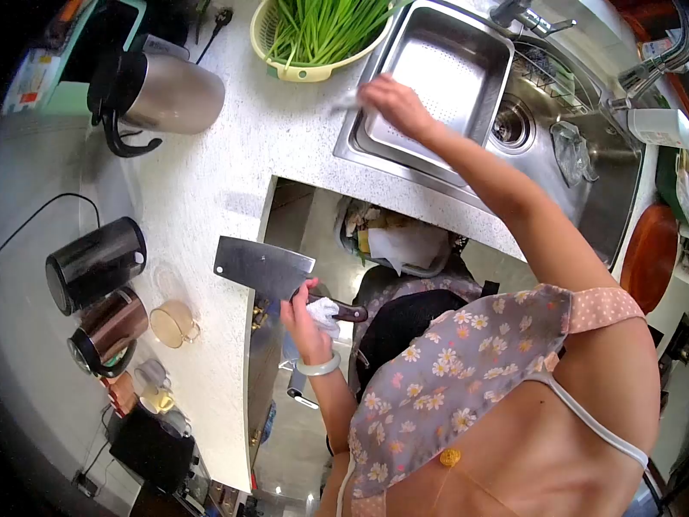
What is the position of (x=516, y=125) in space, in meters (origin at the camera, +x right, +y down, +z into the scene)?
(0.513, -0.421, 0.613)

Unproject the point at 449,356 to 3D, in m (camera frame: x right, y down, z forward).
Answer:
(0.110, 0.104, 0.252)

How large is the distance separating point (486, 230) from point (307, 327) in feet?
1.209

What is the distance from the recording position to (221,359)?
0.591 meters

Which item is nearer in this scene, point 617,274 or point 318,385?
point 318,385

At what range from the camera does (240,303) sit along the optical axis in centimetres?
53.3

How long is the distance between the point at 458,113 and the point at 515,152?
0.834ft

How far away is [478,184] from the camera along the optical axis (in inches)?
12.45

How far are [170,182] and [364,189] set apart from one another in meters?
0.413

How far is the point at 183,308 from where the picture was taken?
0.534m

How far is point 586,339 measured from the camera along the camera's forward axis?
12.5 centimetres

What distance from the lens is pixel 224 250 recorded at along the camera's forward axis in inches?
16.50

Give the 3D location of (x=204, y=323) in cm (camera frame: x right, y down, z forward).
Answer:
(-34.2, 15.0, 56.1)

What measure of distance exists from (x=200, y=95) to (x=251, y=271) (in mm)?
366

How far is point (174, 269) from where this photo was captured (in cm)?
52.6

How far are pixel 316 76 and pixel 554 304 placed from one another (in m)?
0.407

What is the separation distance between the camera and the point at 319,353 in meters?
0.394

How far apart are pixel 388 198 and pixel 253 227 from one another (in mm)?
255

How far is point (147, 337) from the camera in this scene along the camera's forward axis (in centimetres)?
60.2
